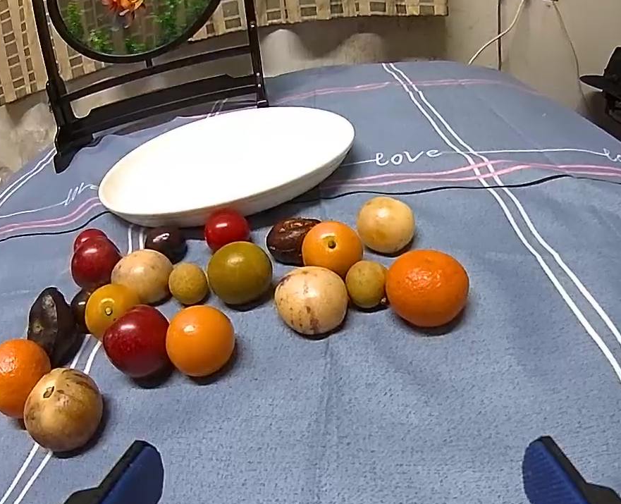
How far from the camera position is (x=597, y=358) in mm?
184

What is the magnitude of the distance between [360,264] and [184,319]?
0.336 ft

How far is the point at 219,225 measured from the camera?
306 mm

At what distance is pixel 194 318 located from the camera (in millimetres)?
210

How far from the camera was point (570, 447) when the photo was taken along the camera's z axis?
0.479 ft

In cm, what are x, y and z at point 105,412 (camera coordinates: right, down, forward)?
(-11.3, 8.2, 20.5)

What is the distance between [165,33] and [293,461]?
25.82 inches

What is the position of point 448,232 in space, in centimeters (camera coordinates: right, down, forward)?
(9.8, -1.5, 29.9)

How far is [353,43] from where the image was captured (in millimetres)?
1200

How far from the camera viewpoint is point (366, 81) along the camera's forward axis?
0.670m

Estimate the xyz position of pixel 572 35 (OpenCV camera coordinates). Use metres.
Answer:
(0.827, -0.757, 1.114)

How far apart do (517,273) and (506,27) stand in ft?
4.053

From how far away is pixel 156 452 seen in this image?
0.100 meters

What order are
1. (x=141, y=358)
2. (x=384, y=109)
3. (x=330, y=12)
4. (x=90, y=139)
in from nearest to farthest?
1. (x=141, y=358)
2. (x=384, y=109)
3. (x=90, y=139)
4. (x=330, y=12)

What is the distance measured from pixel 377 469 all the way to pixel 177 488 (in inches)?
3.37

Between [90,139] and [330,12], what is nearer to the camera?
[90,139]

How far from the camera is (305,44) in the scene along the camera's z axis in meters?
1.201

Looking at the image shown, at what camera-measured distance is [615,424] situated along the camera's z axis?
149mm

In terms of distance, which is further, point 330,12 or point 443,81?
point 330,12

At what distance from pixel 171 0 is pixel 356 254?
0.567 metres

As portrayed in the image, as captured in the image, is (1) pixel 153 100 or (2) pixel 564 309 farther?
(1) pixel 153 100

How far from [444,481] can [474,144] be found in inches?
14.02

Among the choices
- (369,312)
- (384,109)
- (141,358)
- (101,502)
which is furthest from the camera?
(384,109)
